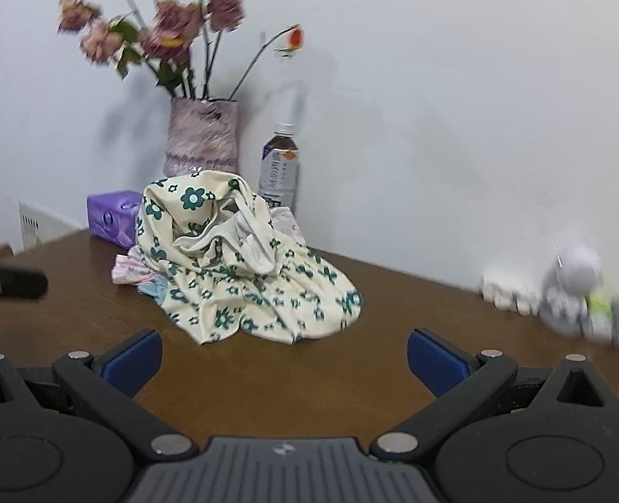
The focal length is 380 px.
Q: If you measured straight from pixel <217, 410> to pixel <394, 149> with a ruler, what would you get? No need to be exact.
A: Estimated: 49 cm.
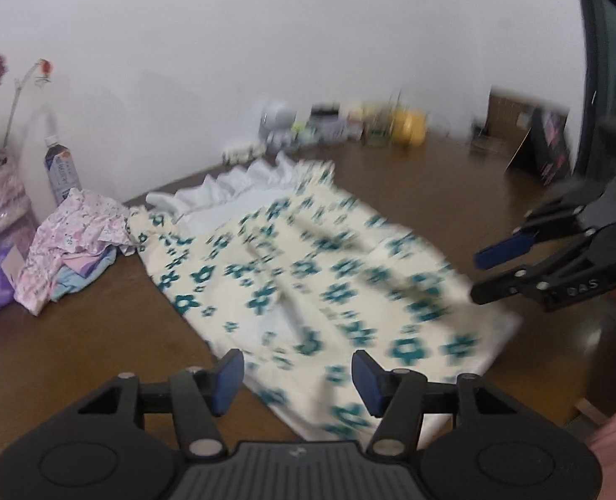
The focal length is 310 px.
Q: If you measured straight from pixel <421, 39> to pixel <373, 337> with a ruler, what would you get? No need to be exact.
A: Estimated: 118 cm.
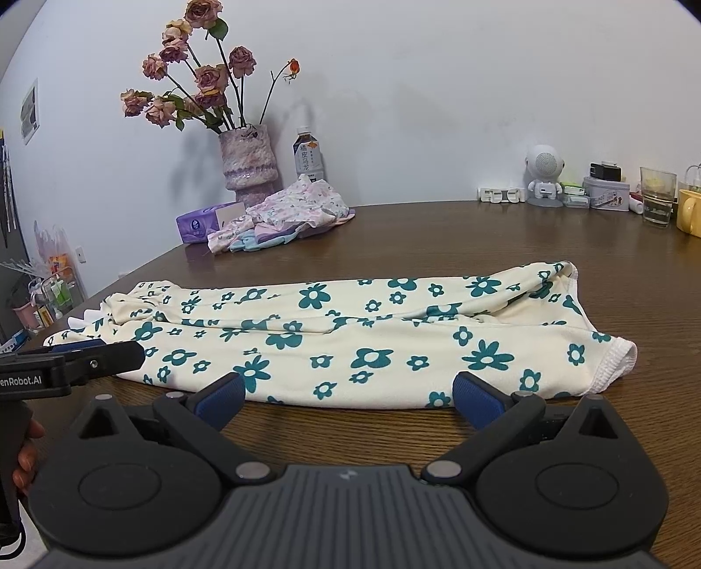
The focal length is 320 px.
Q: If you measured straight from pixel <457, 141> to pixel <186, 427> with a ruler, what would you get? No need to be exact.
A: Estimated: 75 cm.
